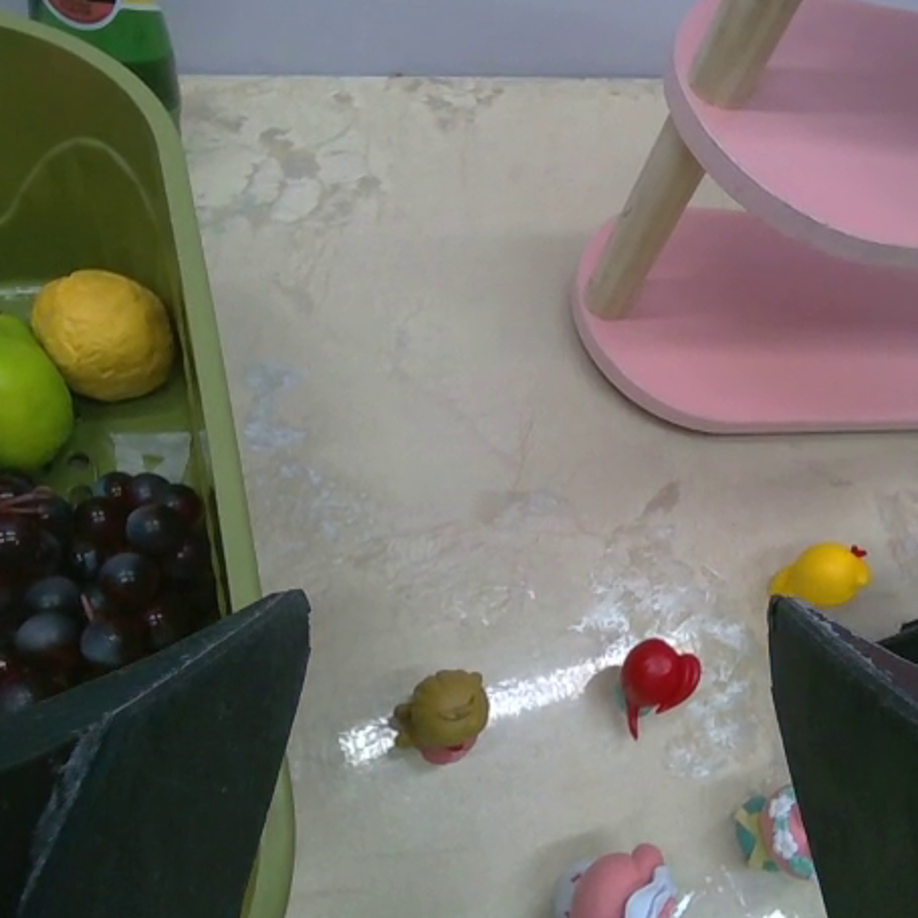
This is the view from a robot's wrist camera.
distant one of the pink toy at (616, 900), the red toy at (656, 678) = red toy
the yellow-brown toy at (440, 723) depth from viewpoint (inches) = 14
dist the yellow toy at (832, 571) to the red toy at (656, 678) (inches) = 5
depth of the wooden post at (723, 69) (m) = 0.34
